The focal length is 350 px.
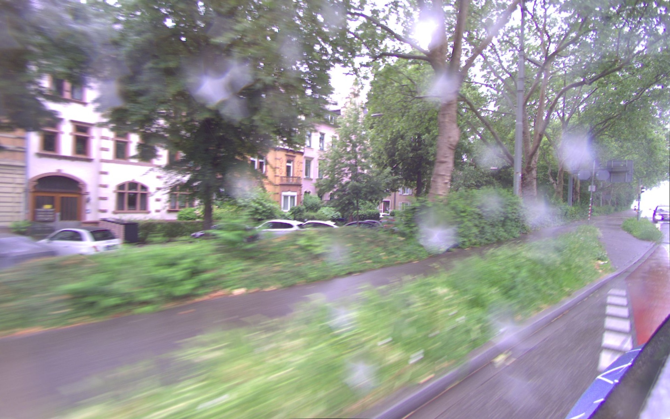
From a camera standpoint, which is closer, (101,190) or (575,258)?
(575,258)

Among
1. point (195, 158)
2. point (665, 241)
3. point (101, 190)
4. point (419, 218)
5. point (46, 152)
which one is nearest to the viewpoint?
point (419, 218)

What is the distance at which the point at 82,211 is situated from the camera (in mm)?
23755

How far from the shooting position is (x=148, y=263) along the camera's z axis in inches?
192

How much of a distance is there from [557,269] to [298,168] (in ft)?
113

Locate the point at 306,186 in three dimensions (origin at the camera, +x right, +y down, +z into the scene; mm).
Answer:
(-2781, -2196, 40801)

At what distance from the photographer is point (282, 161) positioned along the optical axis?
1467 inches

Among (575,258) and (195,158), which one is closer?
(575,258)

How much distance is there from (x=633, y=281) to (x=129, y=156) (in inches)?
653

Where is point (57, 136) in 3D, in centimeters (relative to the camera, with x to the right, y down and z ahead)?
(-1785, -433, 2263)

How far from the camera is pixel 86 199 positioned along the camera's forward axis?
23855 mm

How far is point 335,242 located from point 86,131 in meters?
24.3

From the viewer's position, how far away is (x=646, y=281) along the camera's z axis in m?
7.00

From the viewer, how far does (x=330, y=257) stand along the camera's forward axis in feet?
22.7

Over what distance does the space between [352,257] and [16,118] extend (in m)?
12.0

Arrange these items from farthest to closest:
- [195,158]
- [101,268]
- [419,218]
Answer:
[195,158]
[419,218]
[101,268]

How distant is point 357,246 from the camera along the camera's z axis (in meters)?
7.86

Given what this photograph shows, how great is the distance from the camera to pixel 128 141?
25.4 m

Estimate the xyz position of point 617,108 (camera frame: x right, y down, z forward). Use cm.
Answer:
(2110, -684, 2547)

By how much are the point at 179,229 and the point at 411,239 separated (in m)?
17.2

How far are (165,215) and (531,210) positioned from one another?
25772 millimetres

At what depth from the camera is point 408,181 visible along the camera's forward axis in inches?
1535
